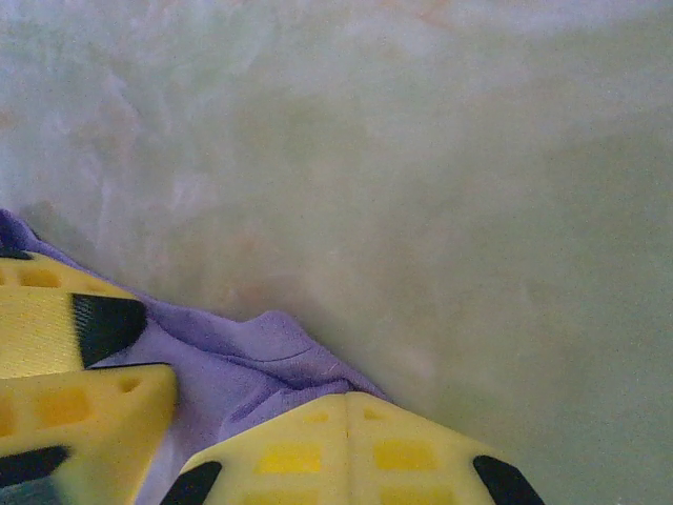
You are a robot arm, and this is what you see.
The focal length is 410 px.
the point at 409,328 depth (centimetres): 8.6
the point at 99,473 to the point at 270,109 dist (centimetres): 8.5
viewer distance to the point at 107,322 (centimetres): 12.6
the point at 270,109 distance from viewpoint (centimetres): 9.6
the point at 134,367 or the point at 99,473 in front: point at 99,473
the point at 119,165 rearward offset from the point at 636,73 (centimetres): 7.5
